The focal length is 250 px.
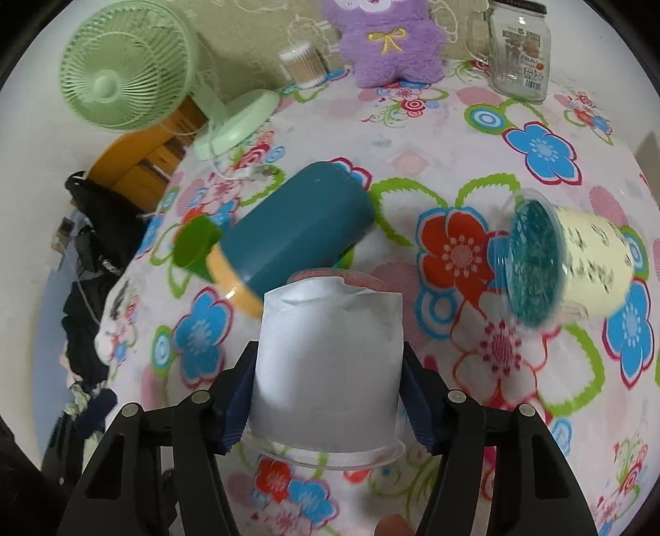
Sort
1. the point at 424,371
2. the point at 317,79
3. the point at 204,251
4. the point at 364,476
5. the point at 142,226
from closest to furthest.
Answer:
1. the point at 424,371
2. the point at 364,476
3. the point at 204,251
4. the point at 317,79
5. the point at 142,226

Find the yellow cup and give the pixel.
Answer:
(578, 259)

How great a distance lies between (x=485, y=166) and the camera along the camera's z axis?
16.7cm

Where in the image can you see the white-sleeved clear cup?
(327,371)

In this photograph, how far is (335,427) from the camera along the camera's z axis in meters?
0.079

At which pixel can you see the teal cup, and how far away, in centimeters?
(297, 222), 14.8 centimeters

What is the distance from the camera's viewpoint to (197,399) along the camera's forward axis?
0.070 meters

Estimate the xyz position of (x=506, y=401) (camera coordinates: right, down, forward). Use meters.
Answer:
(0.106, 0.071, 0.111)

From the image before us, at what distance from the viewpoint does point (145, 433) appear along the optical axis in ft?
0.180

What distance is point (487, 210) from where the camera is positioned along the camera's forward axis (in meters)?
0.155

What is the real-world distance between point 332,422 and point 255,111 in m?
0.400

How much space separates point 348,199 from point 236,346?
0.465ft

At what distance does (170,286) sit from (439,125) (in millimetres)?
342

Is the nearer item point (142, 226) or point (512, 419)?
point (512, 419)

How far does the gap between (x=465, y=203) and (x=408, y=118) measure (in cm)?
12.5

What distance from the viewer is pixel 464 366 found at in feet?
0.424

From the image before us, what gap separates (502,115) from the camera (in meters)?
0.177

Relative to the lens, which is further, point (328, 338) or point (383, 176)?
point (383, 176)

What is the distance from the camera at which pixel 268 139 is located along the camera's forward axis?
0.948ft

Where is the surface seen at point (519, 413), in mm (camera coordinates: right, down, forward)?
(64, 44, 59)
